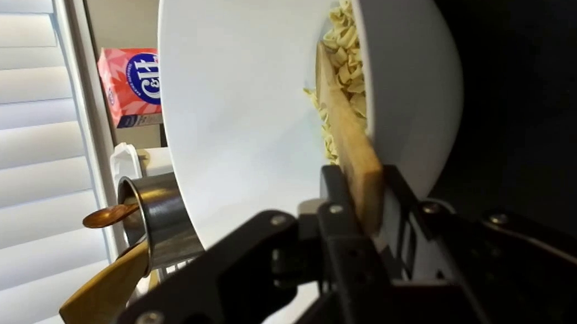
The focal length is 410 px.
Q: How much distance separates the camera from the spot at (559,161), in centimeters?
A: 26.2 centimeters.
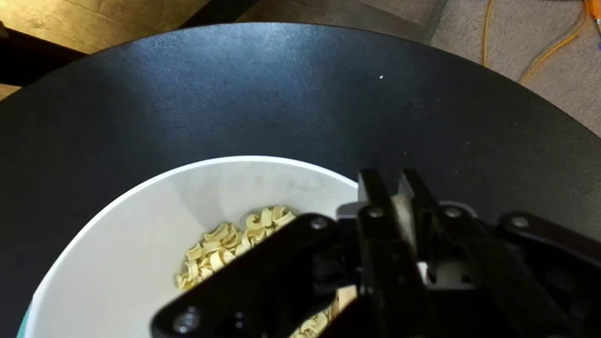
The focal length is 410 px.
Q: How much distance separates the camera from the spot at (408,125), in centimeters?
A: 41.3 centimeters.
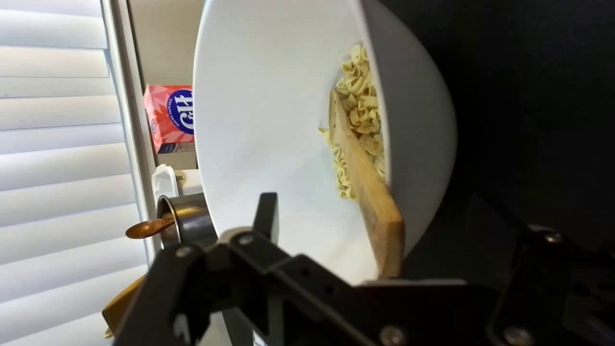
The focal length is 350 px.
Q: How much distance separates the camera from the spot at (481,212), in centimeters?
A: 14.9 centimeters.
